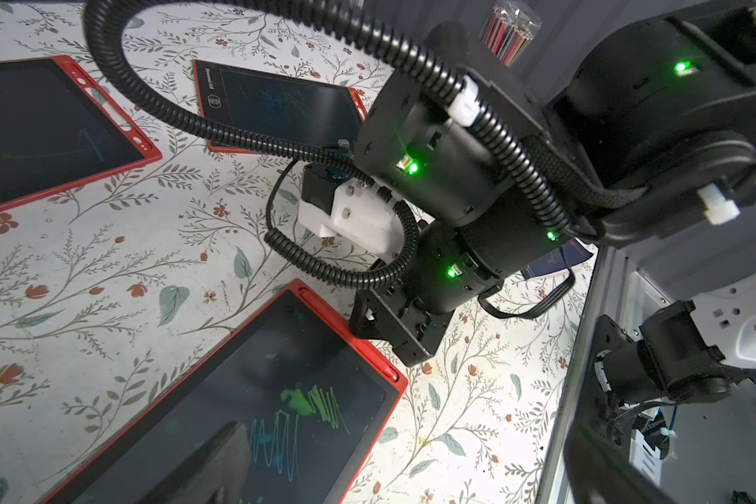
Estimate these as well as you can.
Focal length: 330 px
The gripper is lined up with the tablet seen at (35, 131) once it moves 314 millimetres to the left and 49 millimetres up.
To be level with the tablet seen at (35, 131), the gripper must still advance 228 millimetres.
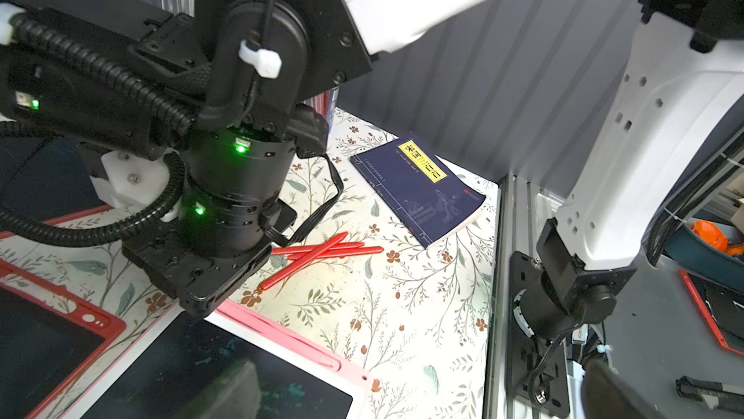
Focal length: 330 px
To be level with the dark blue book, the gripper must still advance 368 millimetres.
